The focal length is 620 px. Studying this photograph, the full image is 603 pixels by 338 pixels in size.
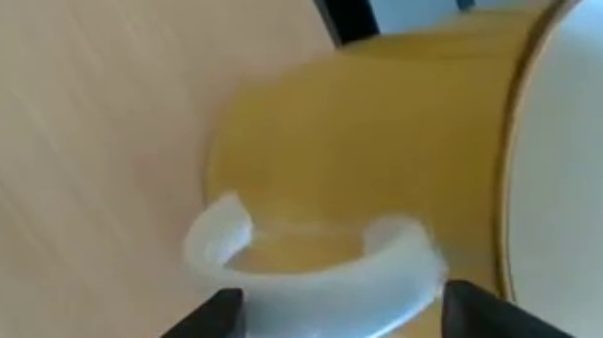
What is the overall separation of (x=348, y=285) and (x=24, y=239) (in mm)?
105

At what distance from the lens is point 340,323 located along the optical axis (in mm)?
102

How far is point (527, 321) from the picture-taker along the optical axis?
3.43 inches

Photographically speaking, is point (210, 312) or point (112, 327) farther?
point (112, 327)

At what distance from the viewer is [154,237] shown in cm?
19.2

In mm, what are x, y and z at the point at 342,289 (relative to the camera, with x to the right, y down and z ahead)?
(7, 20, 102)

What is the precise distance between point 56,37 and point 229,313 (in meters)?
0.112

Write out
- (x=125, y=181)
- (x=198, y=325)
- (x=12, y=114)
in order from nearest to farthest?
(x=198, y=325)
(x=12, y=114)
(x=125, y=181)

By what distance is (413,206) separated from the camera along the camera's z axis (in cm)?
13.7

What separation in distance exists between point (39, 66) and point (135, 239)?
5.6cm

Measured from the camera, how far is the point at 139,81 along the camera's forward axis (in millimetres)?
188

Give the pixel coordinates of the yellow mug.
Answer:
(434,160)

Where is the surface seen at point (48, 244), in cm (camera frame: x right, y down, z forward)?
(-7.0, 2.1, 17.1)

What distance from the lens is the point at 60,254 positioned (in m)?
0.174

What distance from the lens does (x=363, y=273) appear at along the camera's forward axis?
4.11 inches

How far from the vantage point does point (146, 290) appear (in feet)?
0.627

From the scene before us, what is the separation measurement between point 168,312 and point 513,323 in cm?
13.3

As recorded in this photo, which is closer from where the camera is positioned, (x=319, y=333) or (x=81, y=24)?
(x=319, y=333)
